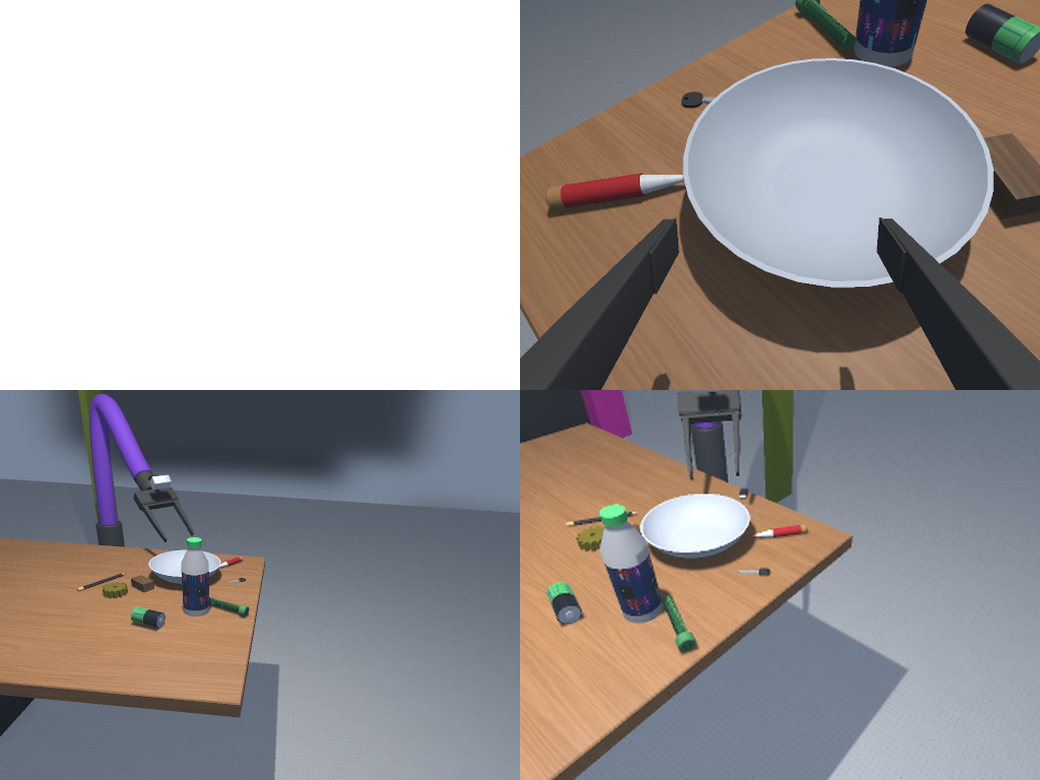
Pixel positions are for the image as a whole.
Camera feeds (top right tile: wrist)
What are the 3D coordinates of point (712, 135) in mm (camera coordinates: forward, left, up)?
(255, 47, 42)

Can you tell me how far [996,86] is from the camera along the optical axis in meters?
0.321

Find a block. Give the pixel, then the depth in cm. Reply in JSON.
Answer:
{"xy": [1018, 179], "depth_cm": 23.2}

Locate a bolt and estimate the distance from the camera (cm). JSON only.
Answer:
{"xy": [835, 28], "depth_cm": 35.6}

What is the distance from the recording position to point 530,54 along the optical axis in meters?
1.652

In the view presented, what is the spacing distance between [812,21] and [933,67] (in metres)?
0.145

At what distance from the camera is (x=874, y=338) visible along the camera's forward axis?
20.2cm

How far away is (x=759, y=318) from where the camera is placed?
8.28 inches

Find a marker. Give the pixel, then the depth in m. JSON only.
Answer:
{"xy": [608, 189], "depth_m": 0.252}

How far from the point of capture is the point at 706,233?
245 mm

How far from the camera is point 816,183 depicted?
0.853 feet

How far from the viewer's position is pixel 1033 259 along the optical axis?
0.735 ft

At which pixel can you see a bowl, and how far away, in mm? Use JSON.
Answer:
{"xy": [835, 169], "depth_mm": 267}

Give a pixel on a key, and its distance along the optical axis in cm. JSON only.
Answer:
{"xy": [695, 99], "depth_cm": 32.4}

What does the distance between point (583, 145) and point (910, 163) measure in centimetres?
25.8

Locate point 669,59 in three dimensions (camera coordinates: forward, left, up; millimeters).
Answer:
(1577, 483, 595)

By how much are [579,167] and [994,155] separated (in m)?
0.304

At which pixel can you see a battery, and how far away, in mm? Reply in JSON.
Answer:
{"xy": [1005, 33], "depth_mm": 327}

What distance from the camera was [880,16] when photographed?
308 millimetres
